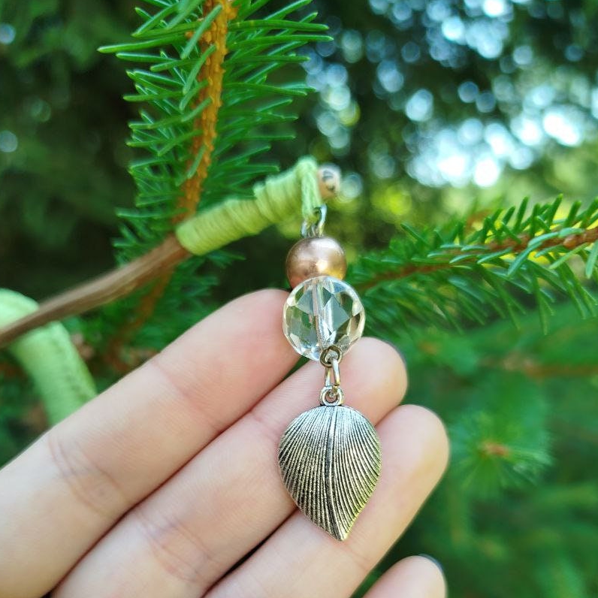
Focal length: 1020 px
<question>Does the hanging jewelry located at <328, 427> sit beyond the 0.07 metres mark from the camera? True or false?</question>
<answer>true</answer>
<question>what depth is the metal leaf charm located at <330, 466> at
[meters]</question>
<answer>The camera is separated from the metal leaf charm located at <330, 466> by 0.169 metres.</answer>
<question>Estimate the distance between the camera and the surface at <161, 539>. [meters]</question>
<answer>The estimated depth of the surface at <161, 539> from the camera is 0.178 metres.</answer>
